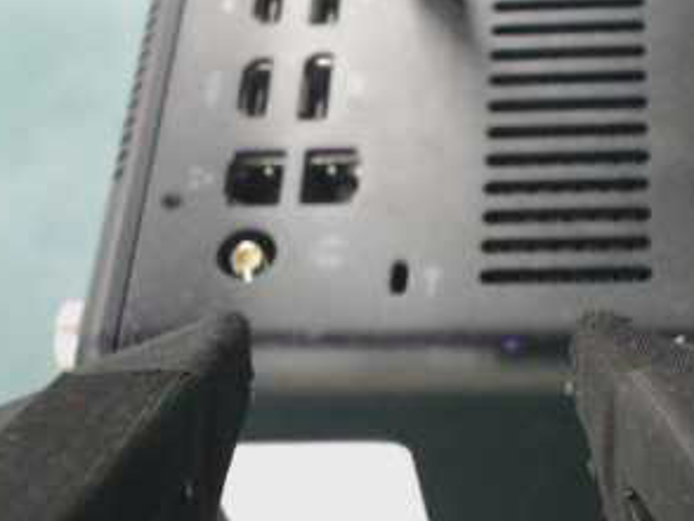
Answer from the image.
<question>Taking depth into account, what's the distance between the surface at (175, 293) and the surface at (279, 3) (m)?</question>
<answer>About 0.072 m.</answer>
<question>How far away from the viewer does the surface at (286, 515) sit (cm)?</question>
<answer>About 29.4 cm.</answer>
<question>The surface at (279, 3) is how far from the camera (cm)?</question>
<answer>About 30.5 cm.</answer>
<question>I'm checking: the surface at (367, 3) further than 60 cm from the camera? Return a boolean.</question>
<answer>False</answer>
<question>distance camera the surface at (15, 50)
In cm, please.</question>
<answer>About 56.8 cm.</answer>
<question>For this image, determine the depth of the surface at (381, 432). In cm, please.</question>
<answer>About 26.6 cm.</answer>
